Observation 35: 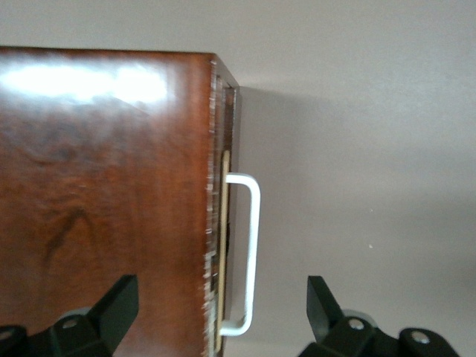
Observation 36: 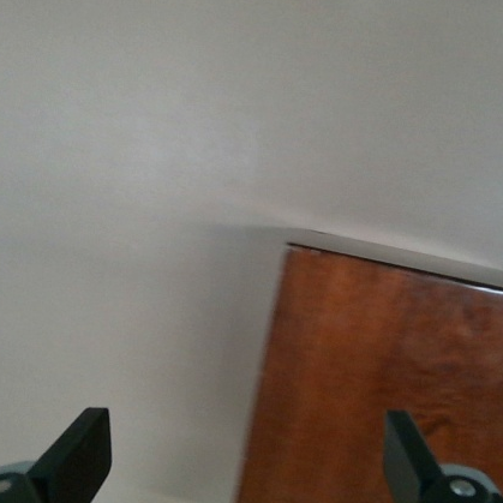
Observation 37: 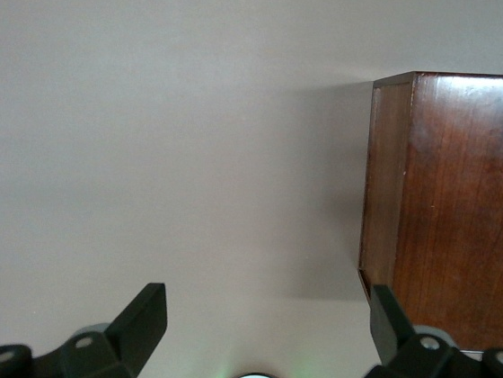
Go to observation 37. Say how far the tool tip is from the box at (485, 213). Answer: about 0.341 meters
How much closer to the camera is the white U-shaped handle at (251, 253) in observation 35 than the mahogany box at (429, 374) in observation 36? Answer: 0.093 meters
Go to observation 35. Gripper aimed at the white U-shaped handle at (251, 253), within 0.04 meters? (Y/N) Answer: Y
